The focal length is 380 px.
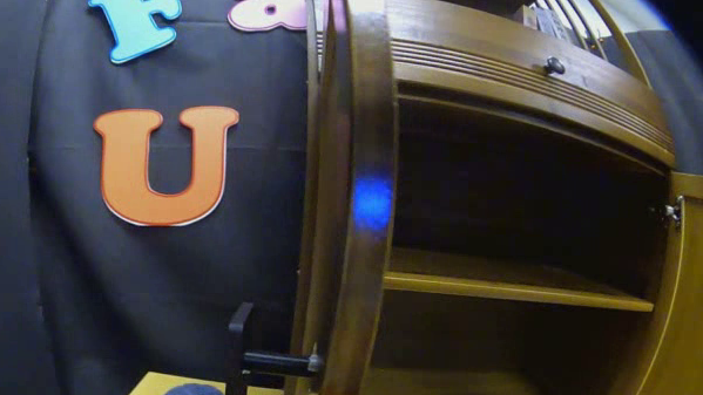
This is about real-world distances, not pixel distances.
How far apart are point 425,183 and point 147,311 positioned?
25.19 inches

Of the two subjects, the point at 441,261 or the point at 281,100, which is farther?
the point at 281,100

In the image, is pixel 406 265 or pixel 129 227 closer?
pixel 406 265

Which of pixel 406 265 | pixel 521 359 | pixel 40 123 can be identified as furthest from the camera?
pixel 521 359

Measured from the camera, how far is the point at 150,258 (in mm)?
690

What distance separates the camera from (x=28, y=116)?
1.720ft

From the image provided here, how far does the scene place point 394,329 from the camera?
2.197 ft

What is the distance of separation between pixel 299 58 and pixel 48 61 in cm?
54.1

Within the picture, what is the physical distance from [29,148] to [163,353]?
612 mm

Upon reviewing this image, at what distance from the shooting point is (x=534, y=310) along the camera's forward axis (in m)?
0.715

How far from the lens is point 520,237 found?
68.2cm

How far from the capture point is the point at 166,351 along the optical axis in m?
0.695

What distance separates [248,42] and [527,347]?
3.089 ft

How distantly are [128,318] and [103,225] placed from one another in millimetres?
241

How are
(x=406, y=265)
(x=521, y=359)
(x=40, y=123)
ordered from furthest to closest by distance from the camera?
(x=521, y=359), (x=40, y=123), (x=406, y=265)

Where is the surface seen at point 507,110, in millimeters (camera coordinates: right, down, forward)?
(172, -112, 370)

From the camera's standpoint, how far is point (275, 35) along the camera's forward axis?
76.4 centimetres

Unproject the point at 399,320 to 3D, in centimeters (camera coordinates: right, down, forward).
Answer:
(10.0, 25.1, 67.0)

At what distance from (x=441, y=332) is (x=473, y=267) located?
26.9 centimetres

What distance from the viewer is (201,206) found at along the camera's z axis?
712 mm

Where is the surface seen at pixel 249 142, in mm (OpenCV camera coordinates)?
(-198, -131, 741)

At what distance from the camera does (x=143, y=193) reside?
677 mm
